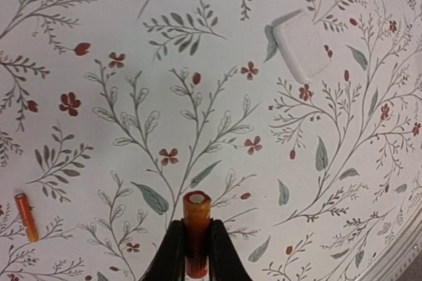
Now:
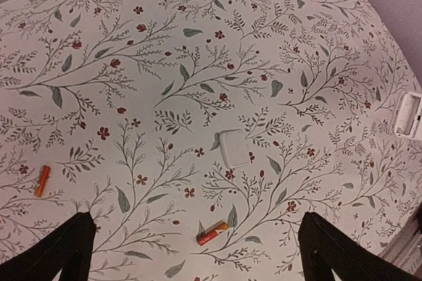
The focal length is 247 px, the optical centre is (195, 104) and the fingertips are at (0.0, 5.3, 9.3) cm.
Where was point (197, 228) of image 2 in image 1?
[277, 191]
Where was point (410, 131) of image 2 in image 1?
out of view
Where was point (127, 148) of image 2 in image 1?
[122, 113]
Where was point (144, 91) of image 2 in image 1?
out of view
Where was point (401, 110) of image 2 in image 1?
out of view
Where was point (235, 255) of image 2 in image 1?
[330, 202]
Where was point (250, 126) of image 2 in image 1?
[313, 1]
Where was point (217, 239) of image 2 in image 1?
[307, 192]
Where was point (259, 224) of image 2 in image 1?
[353, 150]
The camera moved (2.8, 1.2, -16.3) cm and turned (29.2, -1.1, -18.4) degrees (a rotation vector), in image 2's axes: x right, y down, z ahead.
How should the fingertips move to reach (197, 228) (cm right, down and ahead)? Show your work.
Same point in image 1: (277, 191)
Lens distortion: significant, but it mostly cancels in the depth
Without the rotation = (277, 191) rotated by (-29.2, 1.1, 18.4) degrees = (249, 423)
Shift in y = 423 − 228 = 195 px
Pixels from centre = 423 − 104 = 319 px
Depth = (focal length × move down − pixels from centre × move ahead) ÷ shift = (247 × 1.2 − 319 × (-16.3)) ÷ 195 = (296.4 − (-5199.7)) ÷ 195 = 5496.1 ÷ 195 = 28.2 cm
Right of the camera ≈ 0.2 cm
Down from the camera ≈ 15.6 cm
From the fingertips = (right, down, depth) − fingertips = (0.2, 15.6, 28.2) − (0.0, 5.3, 9.3) = (0.2, 10.3, 18.9) cm
Would the fingertips close on that exact spot? no
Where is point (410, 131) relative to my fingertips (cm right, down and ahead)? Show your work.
Same point in image 1: out of view, so can't triangulate
Depth by eye ≈ 20.4 cm
Right of the camera ≈ 24.0 cm
Down from the camera ≈ 3.1 cm
From the fingertips = (right, down, depth) − fingertips = (24.0, 3.1, 20.4) − (0.0, 5.3, 9.3) = (24.0, -2.2, 11.1) cm
Would the fingertips close on that exact spot? no
